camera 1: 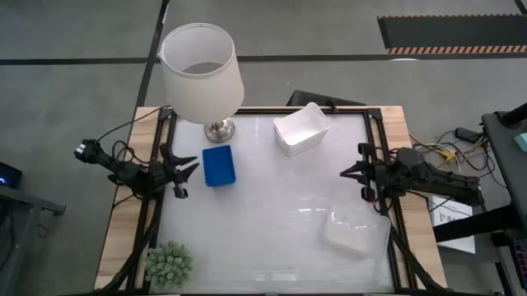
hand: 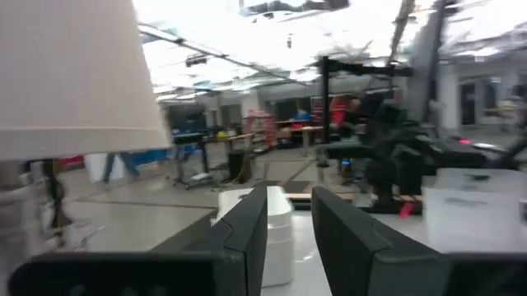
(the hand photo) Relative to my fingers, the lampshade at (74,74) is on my left.
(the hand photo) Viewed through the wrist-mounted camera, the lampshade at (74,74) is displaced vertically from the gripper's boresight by 4 centimeters up.
